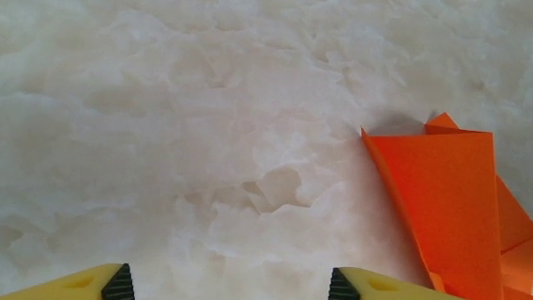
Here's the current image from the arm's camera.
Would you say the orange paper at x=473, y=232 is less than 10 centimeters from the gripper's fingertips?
no
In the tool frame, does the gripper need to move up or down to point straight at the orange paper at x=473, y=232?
down
